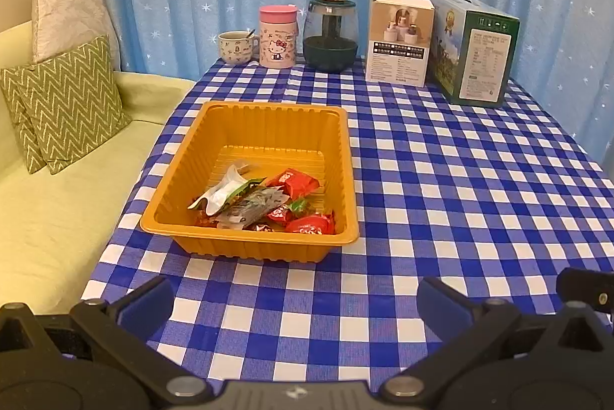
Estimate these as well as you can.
### please estimate depth for the pink cartoon flask
Give it in mm. Roughly is fine. Digits only.
785

### farther from camera: the small cup or the orange plastic tray?
small cup

### Which is the more distant of the white box at column 399, row 40 and the yellow-green sofa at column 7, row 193?
yellow-green sofa

### What's the depth to the green box at column 476, row 53? Give it in mm. Roughly is fine. Digits only.
631

### Width of the orange plastic tray please. Give it in mm. Roughly is fine. Digits only.
213

